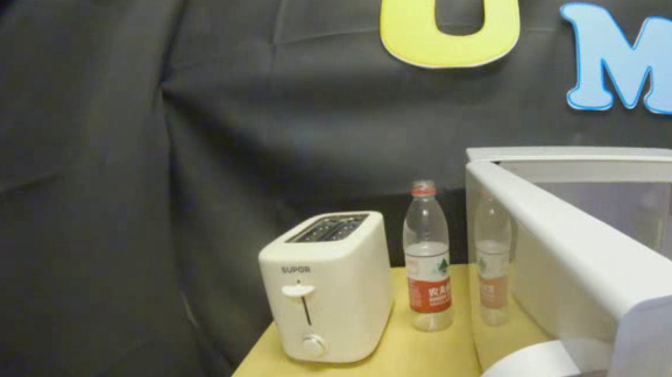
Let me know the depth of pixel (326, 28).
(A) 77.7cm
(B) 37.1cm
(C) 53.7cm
A

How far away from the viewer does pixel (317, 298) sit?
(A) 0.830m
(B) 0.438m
B

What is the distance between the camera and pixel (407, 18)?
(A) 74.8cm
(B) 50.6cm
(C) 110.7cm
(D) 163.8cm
A

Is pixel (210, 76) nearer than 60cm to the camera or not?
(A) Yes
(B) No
B

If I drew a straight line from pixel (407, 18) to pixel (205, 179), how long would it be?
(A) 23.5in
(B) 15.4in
A

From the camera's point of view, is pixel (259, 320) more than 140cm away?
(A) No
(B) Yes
A

